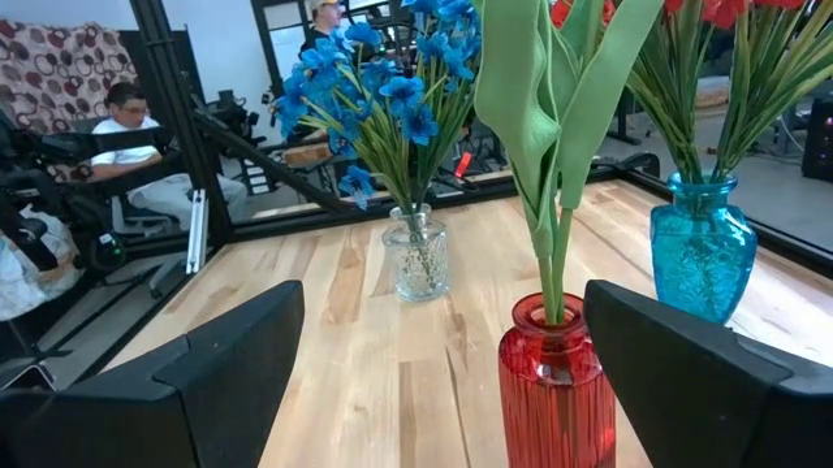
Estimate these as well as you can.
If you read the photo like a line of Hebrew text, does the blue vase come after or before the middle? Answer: before
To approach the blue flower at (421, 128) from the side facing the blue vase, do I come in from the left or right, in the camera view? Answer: right
